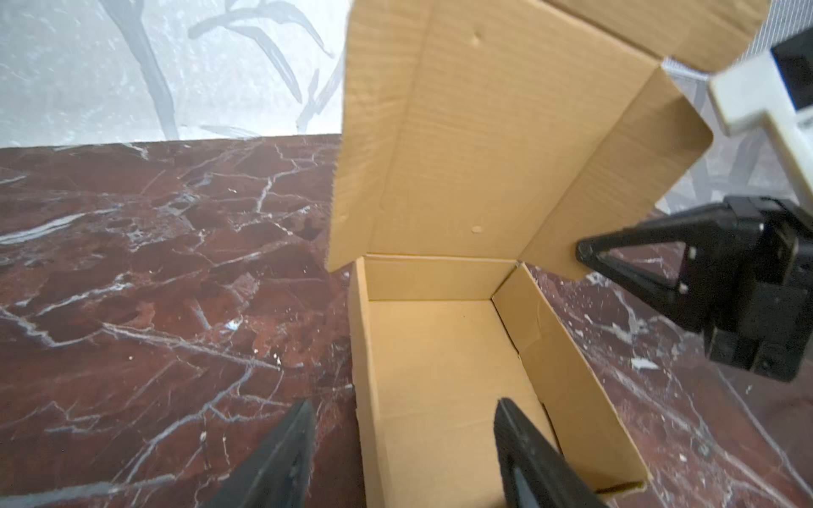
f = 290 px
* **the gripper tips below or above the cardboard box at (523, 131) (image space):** Below.
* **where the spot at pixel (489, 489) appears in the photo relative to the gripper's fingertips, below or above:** Below.
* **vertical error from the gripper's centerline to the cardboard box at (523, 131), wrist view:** 7.2cm up.
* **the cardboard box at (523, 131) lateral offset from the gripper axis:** 6.8cm right.
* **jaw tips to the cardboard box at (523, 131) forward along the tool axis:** 11.3cm.
